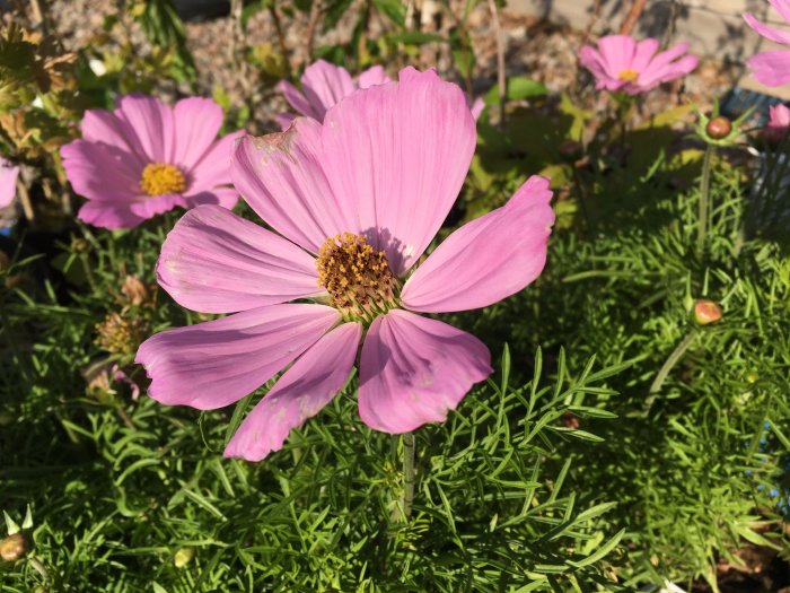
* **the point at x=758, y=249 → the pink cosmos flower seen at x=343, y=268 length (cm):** 14.4
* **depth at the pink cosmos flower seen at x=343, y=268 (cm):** 21.0
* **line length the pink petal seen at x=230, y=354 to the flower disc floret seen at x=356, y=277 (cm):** 2.9
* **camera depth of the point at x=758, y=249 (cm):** 30.0
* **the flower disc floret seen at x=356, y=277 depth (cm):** 20.6
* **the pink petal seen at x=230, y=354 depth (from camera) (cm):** 19.2
